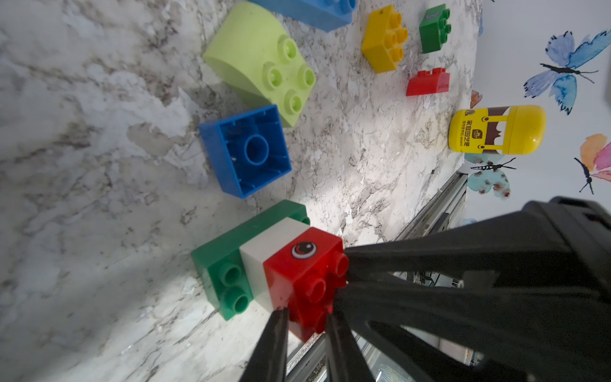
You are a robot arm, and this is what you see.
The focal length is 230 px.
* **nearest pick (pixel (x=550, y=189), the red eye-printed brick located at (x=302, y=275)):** The red eye-printed brick located at (x=302, y=275)
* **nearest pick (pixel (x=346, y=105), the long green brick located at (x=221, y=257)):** The long green brick located at (x=221, y=257)
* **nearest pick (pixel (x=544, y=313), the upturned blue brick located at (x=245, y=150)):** Pixel (x=544, y=313)
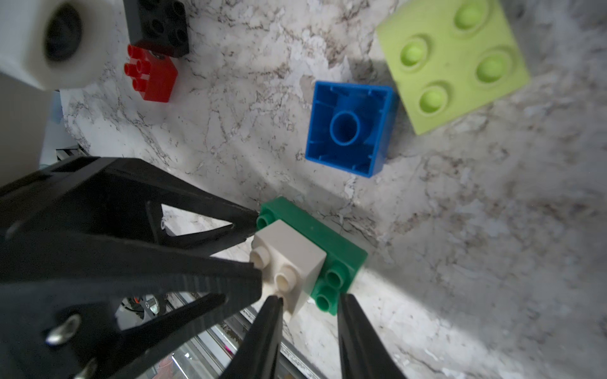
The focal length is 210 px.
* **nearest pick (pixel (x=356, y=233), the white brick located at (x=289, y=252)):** The white brick located at (x=289, y=252)
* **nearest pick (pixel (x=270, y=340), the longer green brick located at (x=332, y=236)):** Pixel (x=270, y=340)
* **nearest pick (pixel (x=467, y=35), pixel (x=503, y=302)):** Pixel (x=467, y=35)
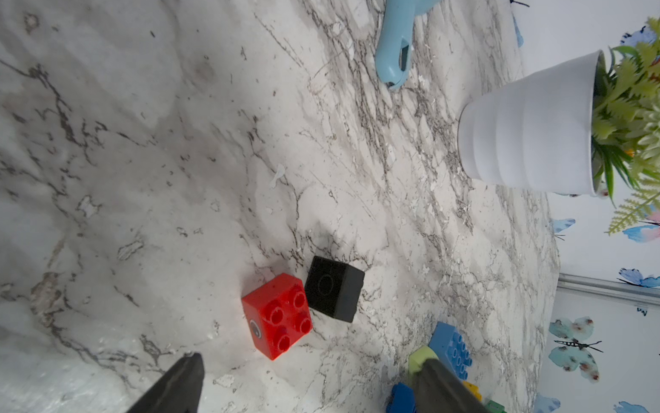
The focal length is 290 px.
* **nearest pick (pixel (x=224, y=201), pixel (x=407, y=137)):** Pixel (x=224, y=201)
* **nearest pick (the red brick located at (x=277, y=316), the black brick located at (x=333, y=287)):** The red brick
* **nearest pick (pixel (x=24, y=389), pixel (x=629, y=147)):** Pixel (x=24, y=389)
